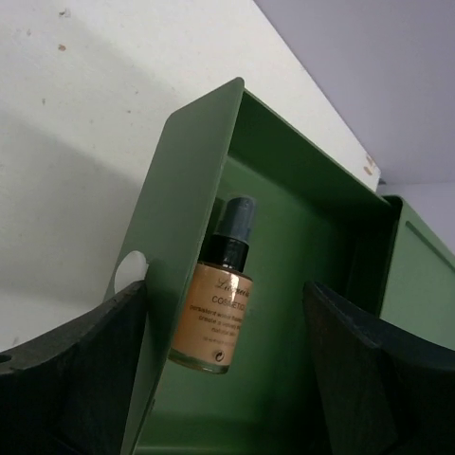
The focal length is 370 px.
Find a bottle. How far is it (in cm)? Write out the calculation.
Pixel: (211, 317)
Edge pixels: (196, 369), (247, 196)
Span in the image = √((247 - 196)² + (369 - 196)²) = 180 px
Actual span ≈ 9.8 cm
Depth = focal length · actual span / span in the image = 370 · 9.8 / 180 = 20.1 cm
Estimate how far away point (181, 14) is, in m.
0.37
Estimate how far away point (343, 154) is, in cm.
59.0
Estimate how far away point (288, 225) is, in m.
0.26
